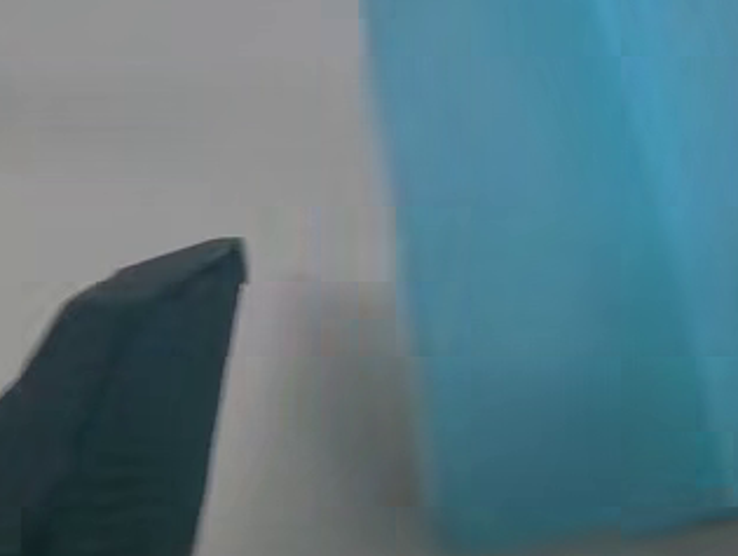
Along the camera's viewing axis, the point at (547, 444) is 3.6 inches out.
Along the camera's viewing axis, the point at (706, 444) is 3.4 inches out.
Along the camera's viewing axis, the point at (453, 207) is 4.2 inches out.
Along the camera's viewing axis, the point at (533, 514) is 3.5 inches out.
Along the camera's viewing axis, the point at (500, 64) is 4.4 inches out.
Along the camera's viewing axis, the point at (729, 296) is 3.4 inches out.
